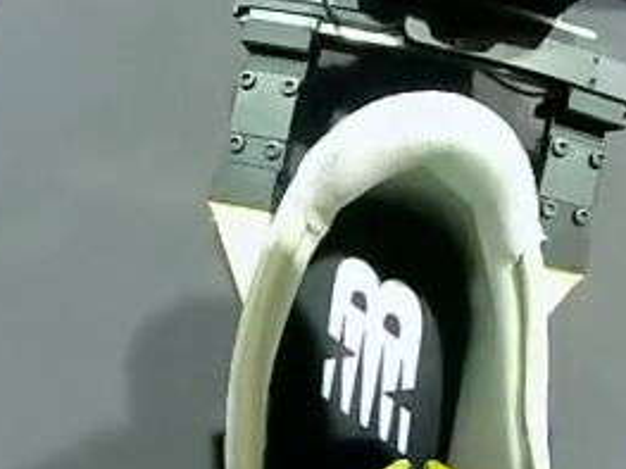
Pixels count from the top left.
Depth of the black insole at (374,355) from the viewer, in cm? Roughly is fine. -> 15
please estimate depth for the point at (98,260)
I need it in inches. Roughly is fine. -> 8
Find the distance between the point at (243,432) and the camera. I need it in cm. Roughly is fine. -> 11
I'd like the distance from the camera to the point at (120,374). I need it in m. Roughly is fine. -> 0.20
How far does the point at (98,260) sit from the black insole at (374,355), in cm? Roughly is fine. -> 13
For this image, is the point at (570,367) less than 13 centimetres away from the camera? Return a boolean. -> false
